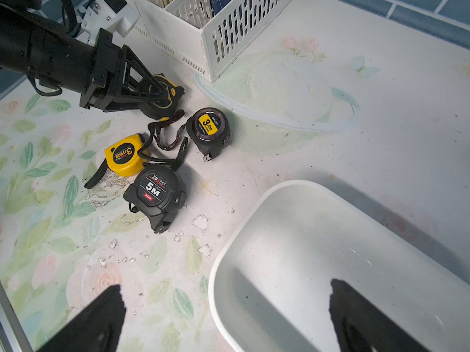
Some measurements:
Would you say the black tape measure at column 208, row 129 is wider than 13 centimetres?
Nope

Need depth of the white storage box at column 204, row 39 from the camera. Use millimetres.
307 millimetres

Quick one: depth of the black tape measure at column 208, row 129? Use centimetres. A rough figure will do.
30 centimetres

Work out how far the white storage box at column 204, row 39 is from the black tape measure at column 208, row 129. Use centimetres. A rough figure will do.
12 centimetres

